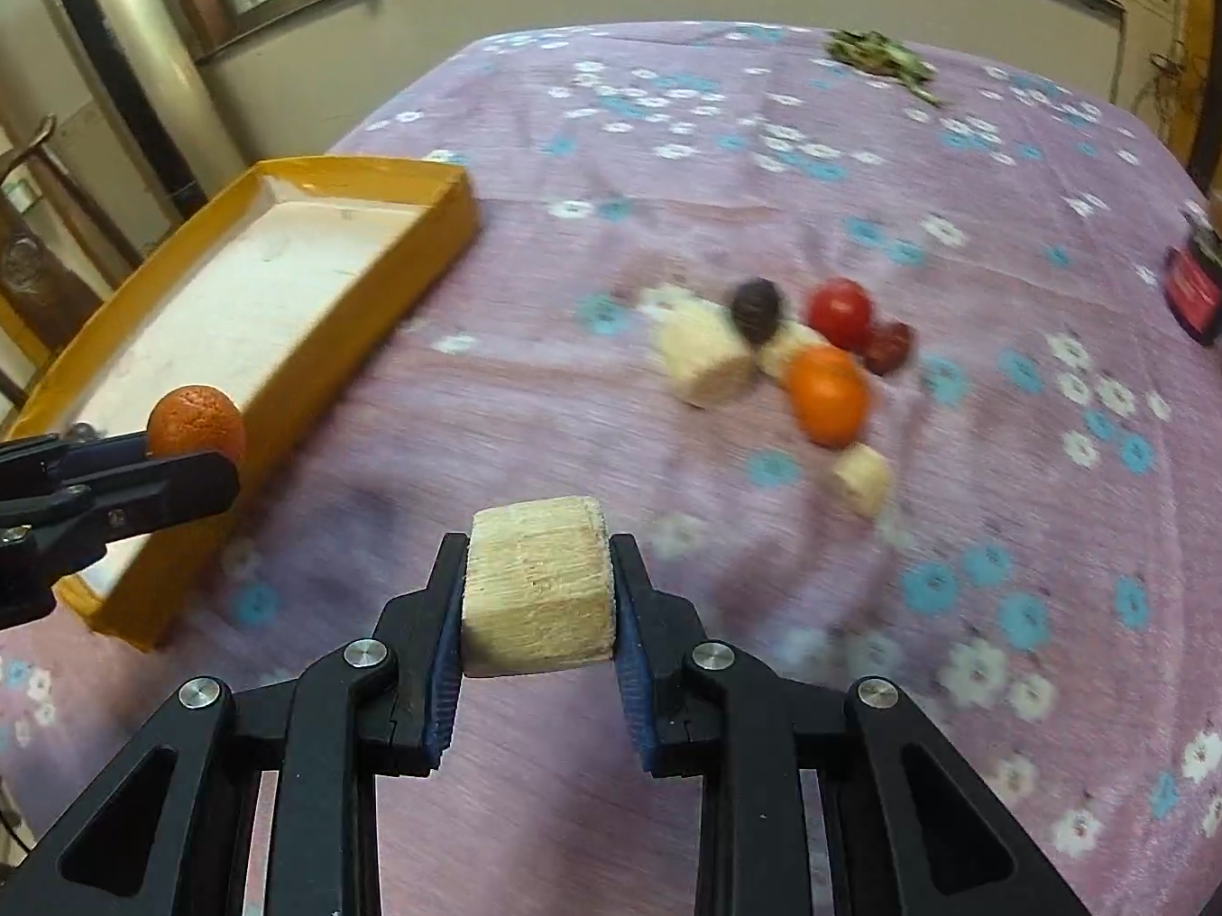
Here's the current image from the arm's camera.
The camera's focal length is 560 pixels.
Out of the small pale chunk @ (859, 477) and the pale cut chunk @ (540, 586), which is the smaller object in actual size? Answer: The small pale chunk.
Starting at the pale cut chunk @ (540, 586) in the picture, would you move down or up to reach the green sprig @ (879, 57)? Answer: Up.
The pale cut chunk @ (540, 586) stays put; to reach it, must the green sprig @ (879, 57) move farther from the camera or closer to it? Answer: Closer.
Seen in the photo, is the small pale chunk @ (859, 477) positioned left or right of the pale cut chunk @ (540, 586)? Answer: Right.
